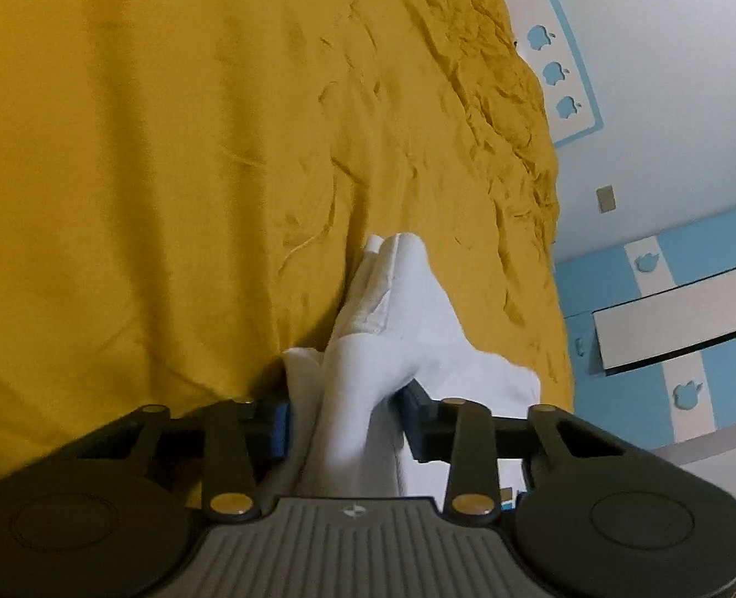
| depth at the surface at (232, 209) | 0.128 m |
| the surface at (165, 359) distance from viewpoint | 0.098 m |
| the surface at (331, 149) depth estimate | 0.198 m |
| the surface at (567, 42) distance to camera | 1.309 m |
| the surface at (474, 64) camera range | 0.938 m |
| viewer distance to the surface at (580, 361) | 1.861 m |
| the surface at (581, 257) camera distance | 2.210 m |
